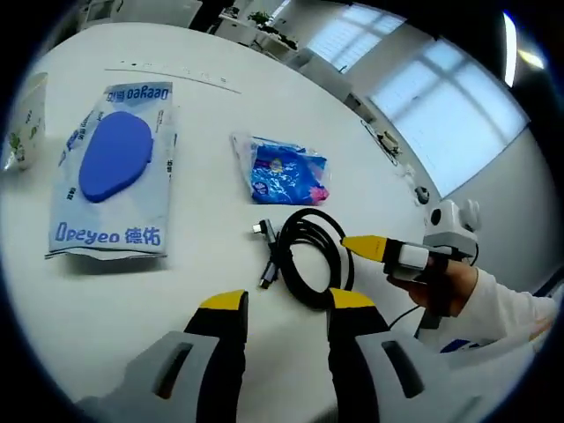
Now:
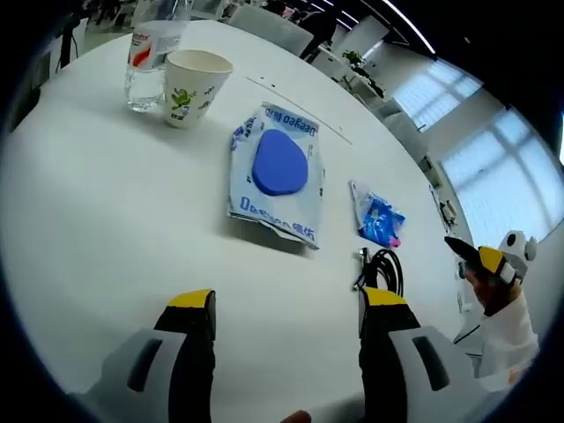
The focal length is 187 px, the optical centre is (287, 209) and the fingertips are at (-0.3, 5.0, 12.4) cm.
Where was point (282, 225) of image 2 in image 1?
[107, 241]
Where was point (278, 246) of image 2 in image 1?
[118, 268]
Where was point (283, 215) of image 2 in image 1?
[112, 225]
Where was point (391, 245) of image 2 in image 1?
[315, 199]
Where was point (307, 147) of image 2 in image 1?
[157, 115]
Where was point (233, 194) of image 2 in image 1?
[51, 224]
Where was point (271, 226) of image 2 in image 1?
[88, 251]
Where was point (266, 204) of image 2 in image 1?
[89, 220]
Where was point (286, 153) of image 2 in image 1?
[124, 136]
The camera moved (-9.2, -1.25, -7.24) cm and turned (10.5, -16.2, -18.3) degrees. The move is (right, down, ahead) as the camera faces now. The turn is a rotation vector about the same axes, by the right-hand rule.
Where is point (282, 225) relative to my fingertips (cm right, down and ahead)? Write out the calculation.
Match in image 1: (107, 241)
Lens distortion: too large to triangulate
Depth ≈ 17.5 cm
Right of the camera = (x - centre x) * depth / focal length = (282 - 287) * 17.5 / 187 = -0.5 cm
Down from the camera = (y - centre y) * depth / focal length = (225 - 209) * 17.5 / 187 = 1.5 cm
Offset = (right, down, depth) - fingertips = (-0.5, 1.5, 17.5) - (-0.3, 5.0, 12.4) = (-0.2, -3.5, 5.1) cm
Would closing now pinch that exact spot? no
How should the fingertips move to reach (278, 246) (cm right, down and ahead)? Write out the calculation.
Match in image 1: (118, 268)
Lens distortion: too large to triangulate
Depth ≈ 18.4 cm
Right of the camera = (x - centre x) * depth / focal length = (278 - 287) * 18.4 / 187 = -0.9 cm
Down from the camera = (y - centre y) * depth / focal length = (246 - 209) * 18.4 / 187 = 3.6 cm
Offset = (right, down, depth) - fingertips = (-0.9, 3.6, 18.4) - (-0.3, 5.0, 12.4) = (-0.6, -1.4, 6.0) cm
Would closing now pinch that exact spot? no
